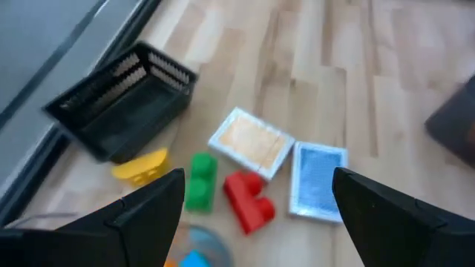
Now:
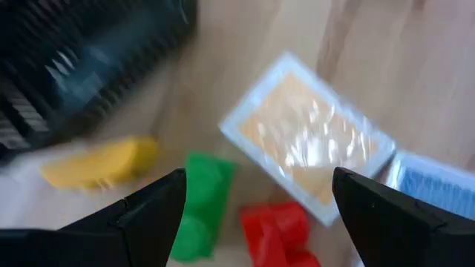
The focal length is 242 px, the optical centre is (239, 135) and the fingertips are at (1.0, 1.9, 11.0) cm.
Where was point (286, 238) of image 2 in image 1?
[251, 191]
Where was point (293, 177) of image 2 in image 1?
[248, 159]
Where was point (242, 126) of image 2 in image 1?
[219, 140]
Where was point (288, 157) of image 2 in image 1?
[244, 151]
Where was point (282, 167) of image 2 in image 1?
[241, 155]
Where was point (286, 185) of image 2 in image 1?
[245, 163]
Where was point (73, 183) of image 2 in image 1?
[131, 175]
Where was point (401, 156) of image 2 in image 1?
[298, 143]
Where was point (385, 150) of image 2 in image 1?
[289, 141]
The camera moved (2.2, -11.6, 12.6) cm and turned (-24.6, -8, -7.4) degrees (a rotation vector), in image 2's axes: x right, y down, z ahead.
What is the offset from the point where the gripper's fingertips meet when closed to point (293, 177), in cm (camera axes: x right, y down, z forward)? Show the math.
Same point in image 1: (248, 159)
Lens distortion: small
Without the rotation = (248, 159) rotated by (24.6, 8, 7.4) degrees = (288, 55)
Shift in y = 55 - 177 = -122 px
Pixels from centre = 55 - 135 = -80 px
Depth = (focal length × move down - pixels from centre × move ahead) / shift = (242 × (-11.6) - (-80) × 12.6) / (-122) = (-2807.2 - (-1008)) / (-122) = -1799.2 / (-122) = 14.7 cm
Right of the camera = (x - centre x) × depth / focal length = (293 - 239) × 14.7 / 242 = 3.3 cm
Down from the camera = (y - centre y) × depth / focal length = (177 - 135) × 14.7 / 242 = 2.6 cm
Offset = (right, down, depth) - fingertips = (3.3, 2.6, 14.7) - (1.0, 1.9, 11.0) = (2.3, 0.7, 3.7) cm
Between the fingers? no
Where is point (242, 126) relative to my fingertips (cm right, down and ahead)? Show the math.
Same point in image 1: (219, 140)
Lens distortion: small
Without the rotation = (219, 140) rotated by (24.6, 8, 7.4) degrees = (260, 30)
Shift in y = 30 - 126 = -96 px
Pixels from centre = 30 - 135 = -105 px
Depth = (focal length × move down - pixels from centre × move ahead) / shift = (242 × (-11.6) - (-105) × 12.6) / (-96) = (-2807.2 - (-1323)) / (-96) = -1484.2 / (-96) = 15.5 cm
Right of the camera = (x - centre x) × depth / focal length = (242 - 239) × 15.5 / 242 = 0.2 cm
Down from the camera = (y - centre y) × depth / focal length = (126 - 135) × 15.5 / 242 = -0.6 cm
Offset = (right, down, depth) - fingertips = (0.2, -0.6, 15.5) - (1.0, 1.9, 11.0) = (-0.8, -2.5, 4.5) cm
Between the fingers? no
